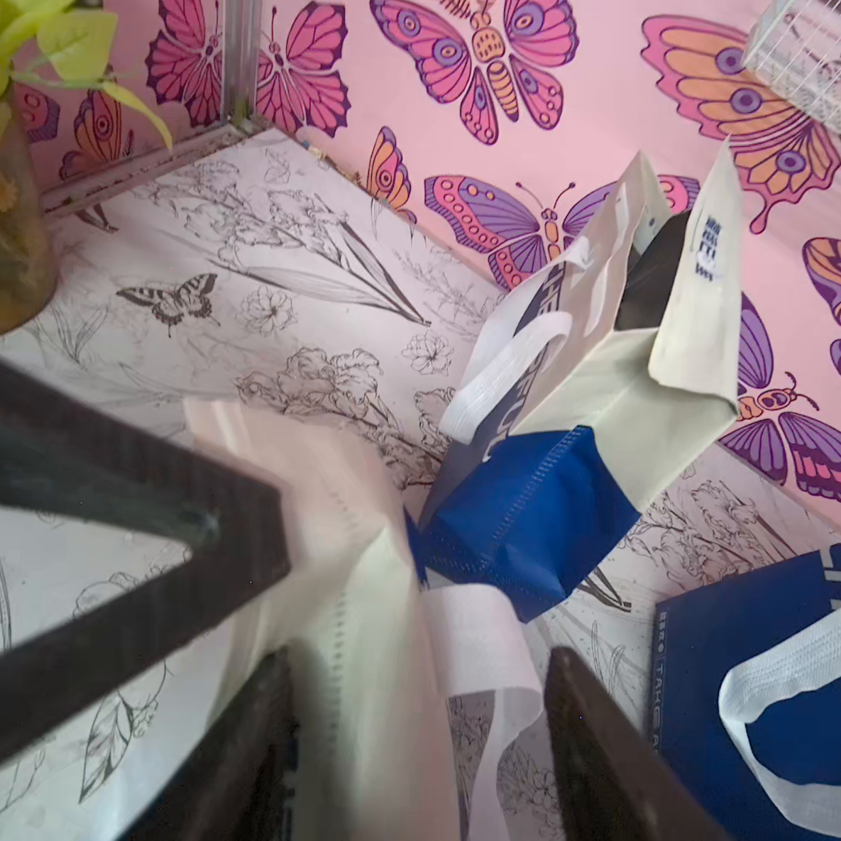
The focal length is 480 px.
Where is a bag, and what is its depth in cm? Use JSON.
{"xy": [598, 392], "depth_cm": 24.4}
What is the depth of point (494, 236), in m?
0.639
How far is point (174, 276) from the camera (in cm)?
47.5
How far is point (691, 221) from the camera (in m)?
0.251
